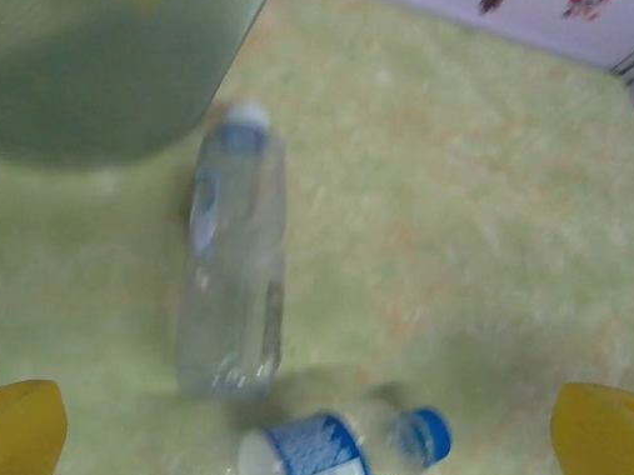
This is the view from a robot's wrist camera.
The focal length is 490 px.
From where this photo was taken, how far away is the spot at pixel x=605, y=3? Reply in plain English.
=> Around 25.5 inches.
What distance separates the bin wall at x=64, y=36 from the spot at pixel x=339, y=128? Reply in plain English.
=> My estimate is 9.8 inches.
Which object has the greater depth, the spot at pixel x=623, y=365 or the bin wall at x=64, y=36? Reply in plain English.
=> Farther: the spot at pixel x=623, y=365
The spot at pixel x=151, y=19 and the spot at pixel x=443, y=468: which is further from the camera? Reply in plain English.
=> Looks like the spot at pixel x=443, y=468.
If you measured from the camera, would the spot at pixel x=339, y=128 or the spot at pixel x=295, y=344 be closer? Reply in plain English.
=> The spot at pixel x=295, y=344 is closest.
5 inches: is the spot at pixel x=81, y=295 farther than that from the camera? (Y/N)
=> Y.
